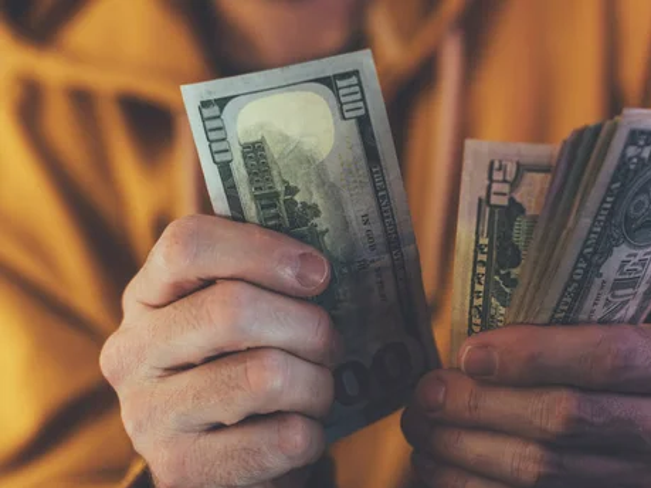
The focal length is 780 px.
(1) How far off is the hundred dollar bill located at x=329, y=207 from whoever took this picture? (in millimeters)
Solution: 267 millimetres.
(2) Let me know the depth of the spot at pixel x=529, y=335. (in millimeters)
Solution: 261 millimetres.
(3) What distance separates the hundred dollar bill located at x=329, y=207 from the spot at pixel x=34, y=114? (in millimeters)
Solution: 174 millimetres.
